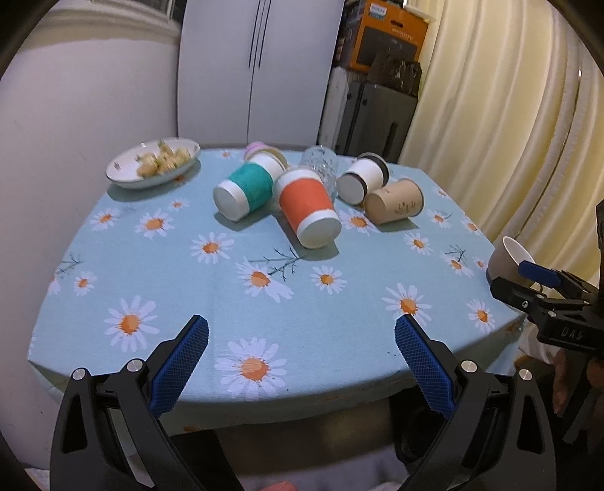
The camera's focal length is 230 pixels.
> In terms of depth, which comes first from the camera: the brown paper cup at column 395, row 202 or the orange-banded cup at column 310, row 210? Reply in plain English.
Depth-wise, of the brown paper cup at column 395, row 202 and the orange-banded cup at column 310, row 210, the nearer is the orange-banded cup.
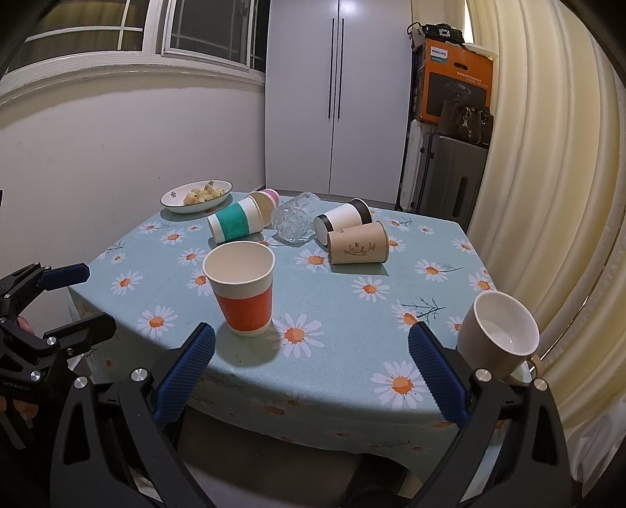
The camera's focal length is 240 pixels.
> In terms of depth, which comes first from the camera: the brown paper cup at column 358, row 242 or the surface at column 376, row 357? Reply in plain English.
Depth-wise, of the brown paper cup at column 358, row 242 and the surface at column 376, row 357, the nearer is the surface at column 376, row 357.
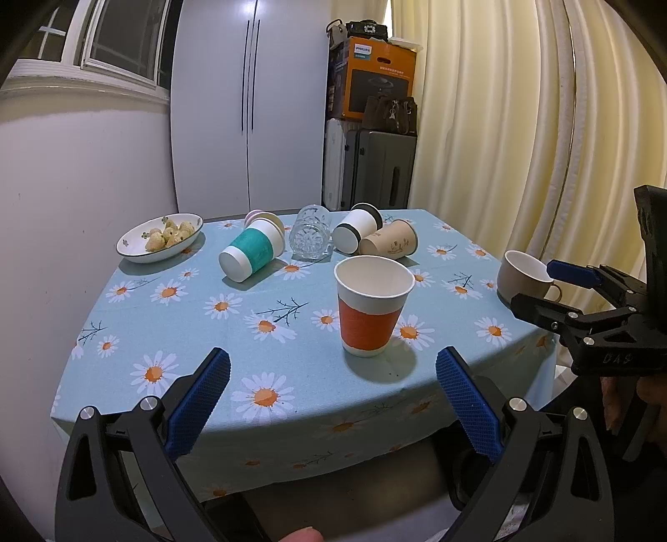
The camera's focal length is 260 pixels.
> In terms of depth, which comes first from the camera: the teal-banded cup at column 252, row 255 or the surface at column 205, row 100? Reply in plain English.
Depth-wise, of the teal-banded cup at column 252, row 255 and the surface at column 205, row 100, the nearer is the teal-banded cup at column 252, row 255.
